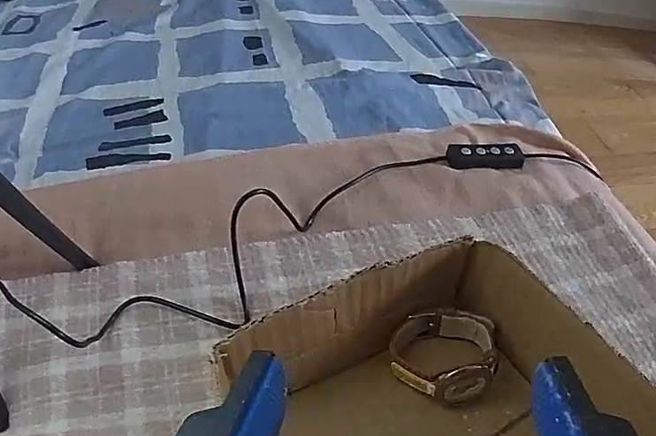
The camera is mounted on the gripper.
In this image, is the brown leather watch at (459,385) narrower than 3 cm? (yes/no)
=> No.
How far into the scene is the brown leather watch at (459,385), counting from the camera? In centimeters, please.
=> About 28 cm.
